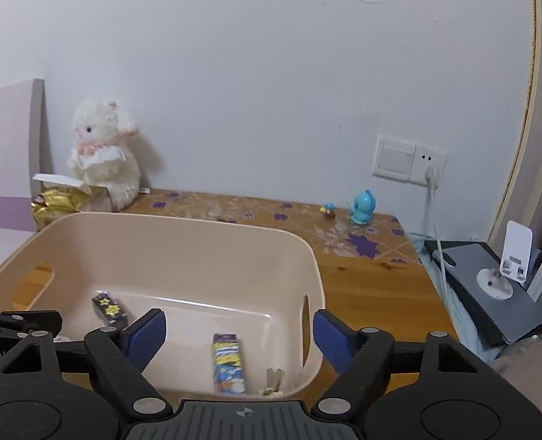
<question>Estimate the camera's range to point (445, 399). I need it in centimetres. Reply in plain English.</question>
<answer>Measured from the camera, point (445, 399) is 5.4 centimetres away.</answer>
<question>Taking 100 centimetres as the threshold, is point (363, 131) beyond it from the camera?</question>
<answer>no</answer>
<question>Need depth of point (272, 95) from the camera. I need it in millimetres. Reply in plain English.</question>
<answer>From the lens, point (272, 95) is about 593 millimetres away.</answer>
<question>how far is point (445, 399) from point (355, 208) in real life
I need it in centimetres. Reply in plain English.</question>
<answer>The actual distance between point (355, 208) and point (445, 399) is close to 59.0 centimetres.</answer>
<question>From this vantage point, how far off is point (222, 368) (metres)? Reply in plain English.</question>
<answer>The z-distance from the camera to point (222, 368) is 0.270 metres.</answer>
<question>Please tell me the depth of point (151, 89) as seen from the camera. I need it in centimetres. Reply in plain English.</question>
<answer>The depth of point (151, 89) is 58.7 centimetres.</answer>
